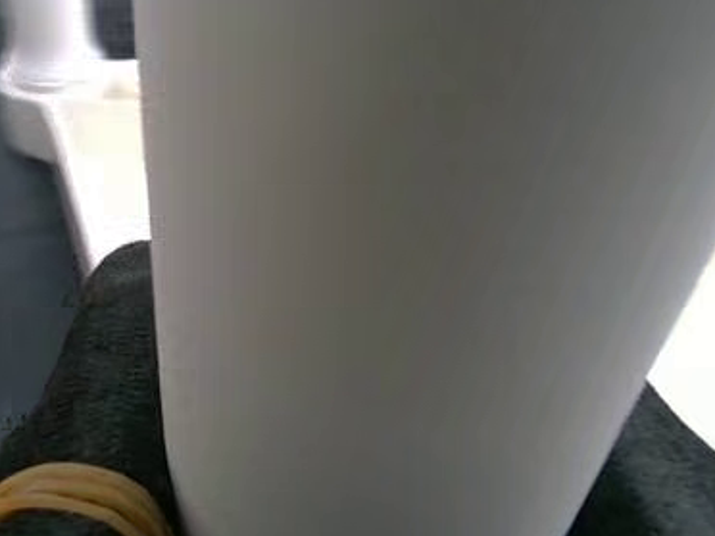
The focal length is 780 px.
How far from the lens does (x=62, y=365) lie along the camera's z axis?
67 mm

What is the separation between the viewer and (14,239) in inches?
13.07

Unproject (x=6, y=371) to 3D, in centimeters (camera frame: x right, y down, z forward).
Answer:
(-13.2, 3.9, 28.2)

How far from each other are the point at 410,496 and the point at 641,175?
2.6cm

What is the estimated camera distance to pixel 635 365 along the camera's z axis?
64mm

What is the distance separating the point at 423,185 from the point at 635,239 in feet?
0.049

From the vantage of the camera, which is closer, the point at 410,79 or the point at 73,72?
the point at 410,79

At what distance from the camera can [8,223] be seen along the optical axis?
338 mm

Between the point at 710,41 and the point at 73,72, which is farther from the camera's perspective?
the point at 73,72

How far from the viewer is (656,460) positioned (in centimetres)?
6.7

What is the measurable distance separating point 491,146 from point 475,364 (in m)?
0.017

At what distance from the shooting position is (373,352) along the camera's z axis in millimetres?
57

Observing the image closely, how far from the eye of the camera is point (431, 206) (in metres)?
0.050

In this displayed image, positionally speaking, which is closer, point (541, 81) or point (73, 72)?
point (541, 81)

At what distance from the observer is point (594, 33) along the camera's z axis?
45 mm

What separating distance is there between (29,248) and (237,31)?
312mm

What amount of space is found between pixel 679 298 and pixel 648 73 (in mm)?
22

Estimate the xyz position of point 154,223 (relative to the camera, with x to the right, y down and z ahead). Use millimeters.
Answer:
(-16, -4, 60)

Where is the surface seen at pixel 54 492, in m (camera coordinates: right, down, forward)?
(-0.022, 0.017, 0.056)

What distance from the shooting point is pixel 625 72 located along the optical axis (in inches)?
1.81
